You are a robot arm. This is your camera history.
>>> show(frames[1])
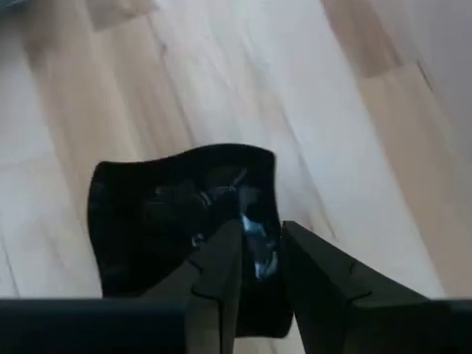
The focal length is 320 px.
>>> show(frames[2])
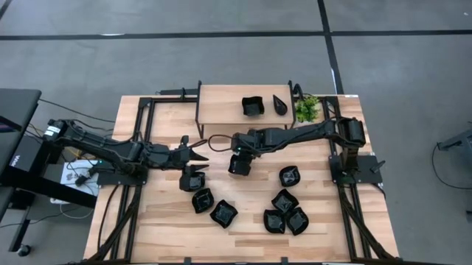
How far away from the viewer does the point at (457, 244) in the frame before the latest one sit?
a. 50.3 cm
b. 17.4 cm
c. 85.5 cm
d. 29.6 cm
b. 17.4 cm
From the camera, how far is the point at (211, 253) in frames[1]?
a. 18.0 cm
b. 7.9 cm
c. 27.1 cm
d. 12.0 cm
b. 7.9 cm
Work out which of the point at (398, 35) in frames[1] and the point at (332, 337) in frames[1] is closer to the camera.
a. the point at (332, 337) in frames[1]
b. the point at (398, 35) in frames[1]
a. the point at (332, 337) in frames[1]
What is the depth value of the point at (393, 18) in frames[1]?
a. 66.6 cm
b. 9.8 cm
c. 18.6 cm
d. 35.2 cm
c. 18.6 cm
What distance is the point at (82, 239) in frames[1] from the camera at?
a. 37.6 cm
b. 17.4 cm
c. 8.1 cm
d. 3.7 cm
b. 17.4 cm
